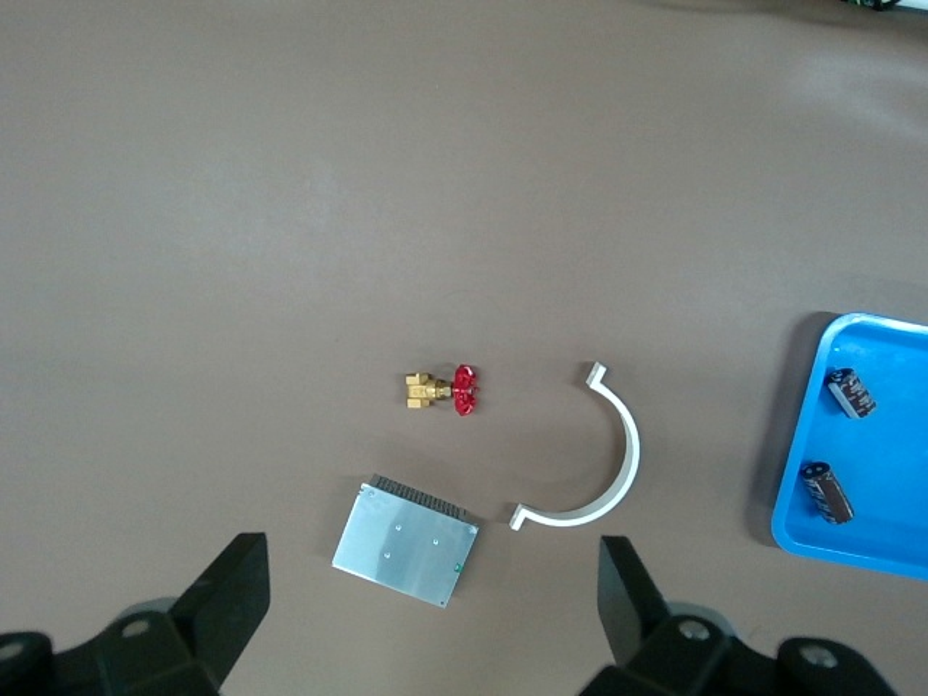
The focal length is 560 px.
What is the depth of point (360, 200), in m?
0.59
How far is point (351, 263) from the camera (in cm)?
59.3
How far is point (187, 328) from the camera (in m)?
0.60
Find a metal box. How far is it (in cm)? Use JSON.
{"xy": [405, 541], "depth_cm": 58.5}
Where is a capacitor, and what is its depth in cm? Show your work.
Pixel: (830, 492)
Opposite edges: (810, 462), (843, 524)
Apparent size = √((843 - 810)² + (524 - 462)²) = 70 px
True size ≈ 7.1 cm
Distance = focal length × true size / apparent size = 560 × 7.1 / 70 = 56.8 cm
